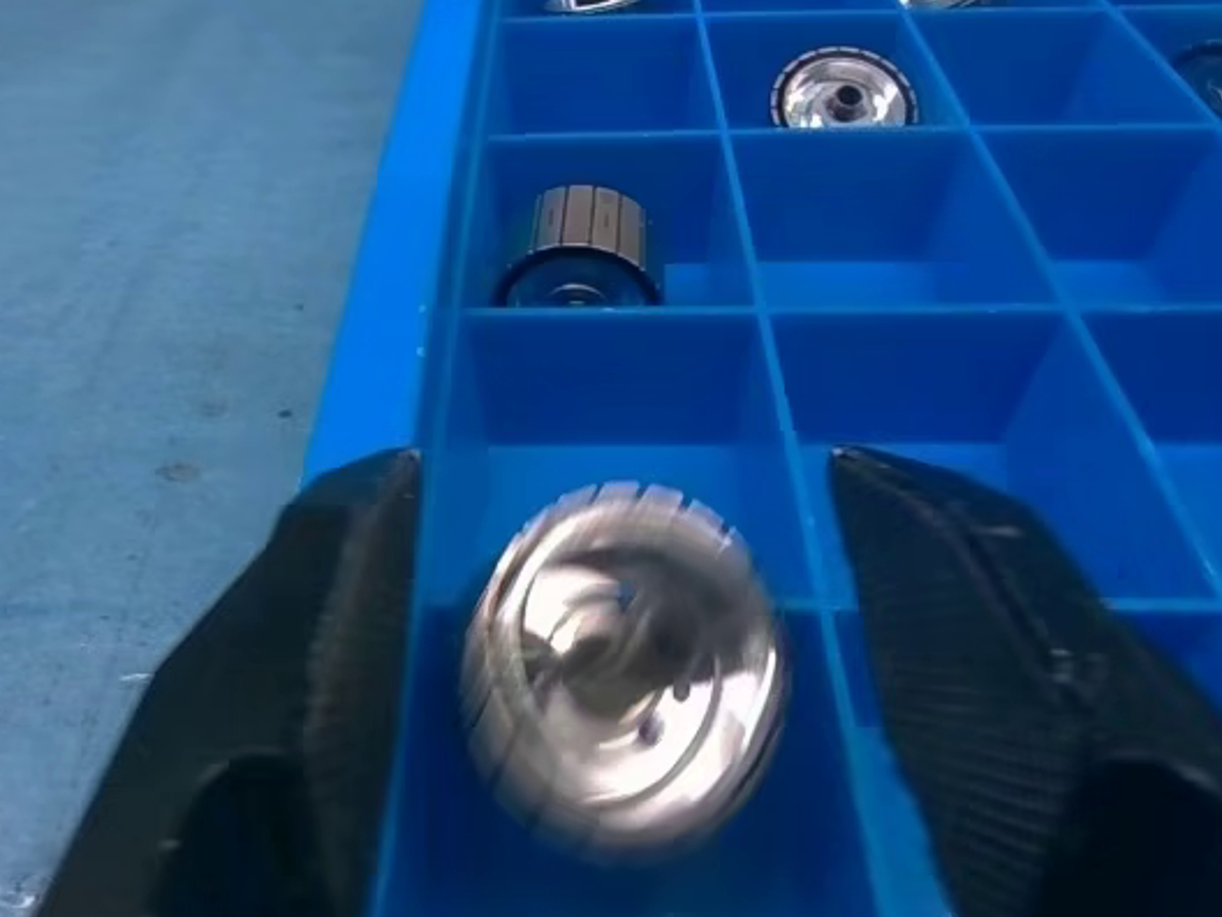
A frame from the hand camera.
the roller - width: 0.039 metres.
the roller observed depth: 0.112 metres.
